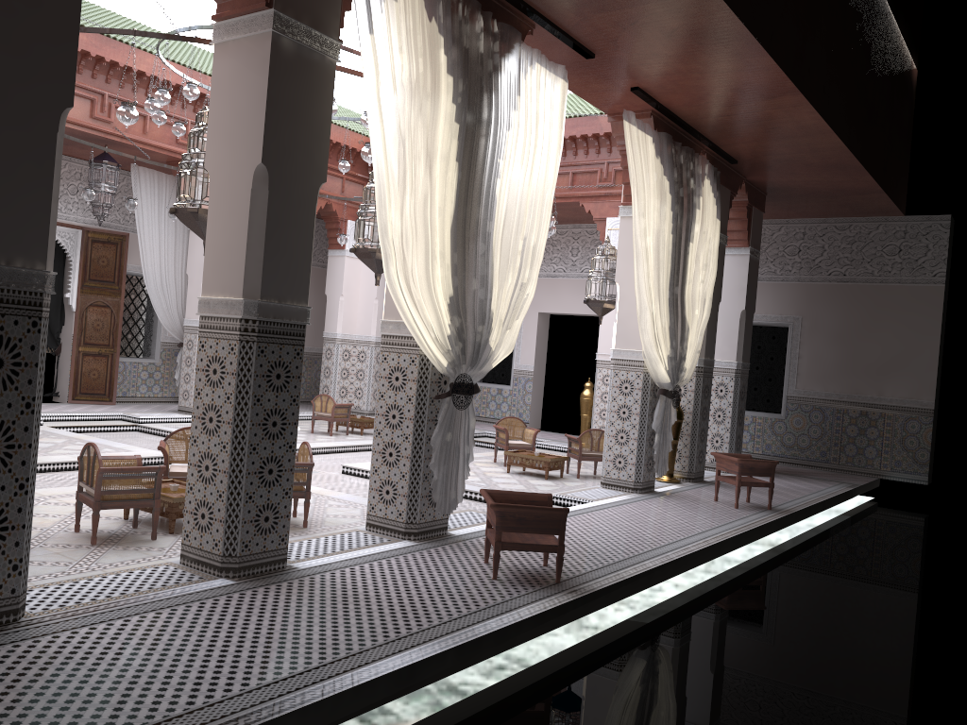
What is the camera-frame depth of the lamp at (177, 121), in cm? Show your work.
Edge pixels: (183, 83), (175, 139)
Real size across the view ≈ 32.5 cm
Size in pixels = √((183 − 175)² + (139 − 83)²) = 57 px
Focal length ≈ 840 px
Distance = focal length × real size ÷ size in pixels = 840 × 32.5 ÷ 57 = 478.9 cm
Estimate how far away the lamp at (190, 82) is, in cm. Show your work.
Edge pixels: (192, 25), (196, 100)
Real size across the view ≈ 35.7 cm
Size in pixels = √((196 − 192)² + (100 − 25)²) = 75 px
Distance = focal length × real size ÷ size in pixels = 840 × 35.7 ÷ 75 = 399.8 cm
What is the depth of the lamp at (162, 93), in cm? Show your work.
Edge pixels: (160, 60), (154, 122)
Real size across the view ≈ 34.0 cm
Size in pixels = √((160 − 154)² + (122 − 60)²) = 62 px
Distance = focal length × real size ÷ size in pixels = 840 × 34.0 ÷ 62 = 460.6 cm
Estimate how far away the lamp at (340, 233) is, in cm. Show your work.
Edge pixels: (346, 201), (341, 246)
Real size across the view ≈ 34.0 cm
Size in pixels = √((346 − 341)² + (246 − 201)²) = 45 px
Distance = focal length × real size ÷ size in pixels = 840 × 34.0 ÷ 45 = 634.7 cm
